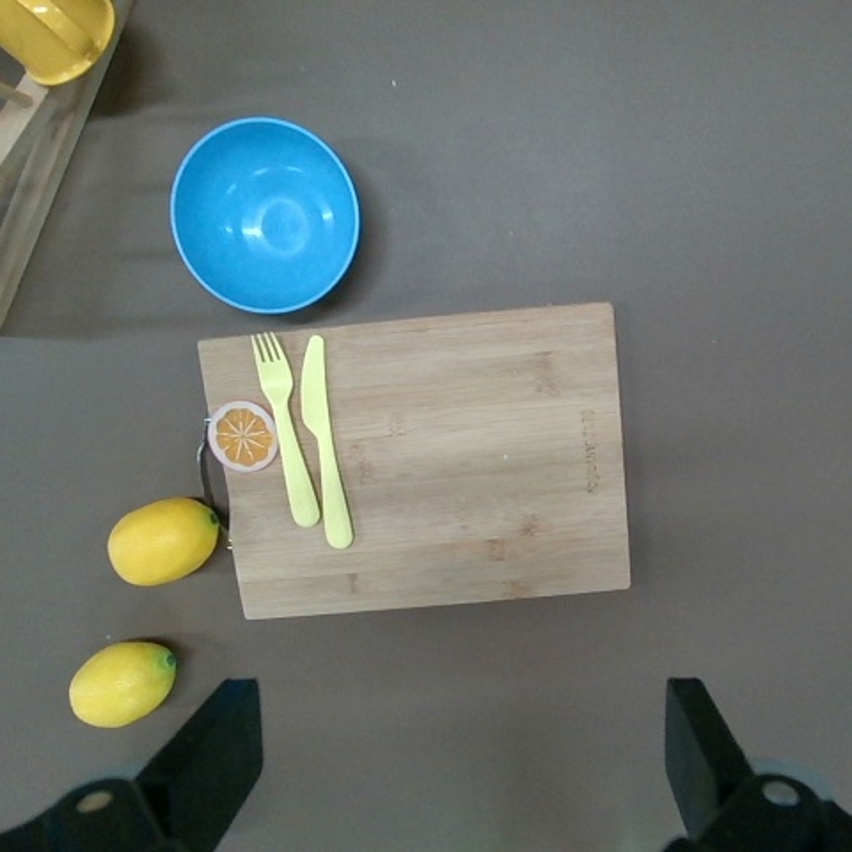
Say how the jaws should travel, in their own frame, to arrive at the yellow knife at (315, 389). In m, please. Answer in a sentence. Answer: For the tool tip to get to the yellow knife at (315, 389), move it 0.144 meters left, 0.063 meters up and 0.391 meters forward.
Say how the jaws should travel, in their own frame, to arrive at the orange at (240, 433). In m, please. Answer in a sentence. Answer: For the tool tip to get to the orange at (240, 433), move it 0.206 meters left, 0.028 meters up and 0.394 meters forward.
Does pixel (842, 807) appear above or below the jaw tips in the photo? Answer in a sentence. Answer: In the photo, pixel (842, 807) is below the jaw tips.
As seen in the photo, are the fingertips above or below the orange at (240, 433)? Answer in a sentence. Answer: In the photo, the fingertips are below the orange at (240, 433).
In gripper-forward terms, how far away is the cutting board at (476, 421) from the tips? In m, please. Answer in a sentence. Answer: Along the tool axis, the cutting board at (476, 421) sits beyond the tool tip by 0.395 meters.
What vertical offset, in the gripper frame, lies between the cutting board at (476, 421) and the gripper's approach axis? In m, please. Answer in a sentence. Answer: The gripper's vertical error to the cutting board at (476, 421), expressed in its own frame, is 0.037 meters up.
